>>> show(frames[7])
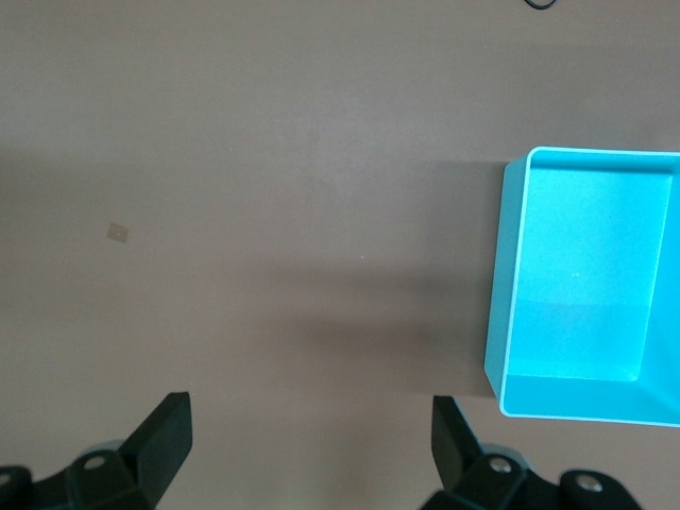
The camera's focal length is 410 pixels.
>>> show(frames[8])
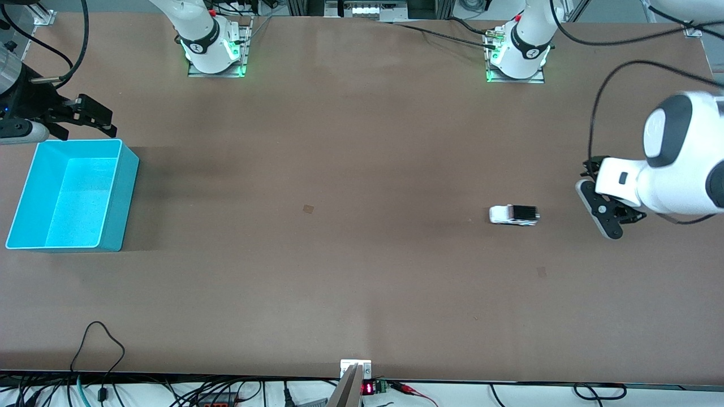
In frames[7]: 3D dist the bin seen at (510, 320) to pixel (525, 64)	12.9 inches
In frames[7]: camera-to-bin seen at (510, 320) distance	18.9 inches
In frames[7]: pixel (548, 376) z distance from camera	23.1 inches
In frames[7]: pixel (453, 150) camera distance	21.5 inches
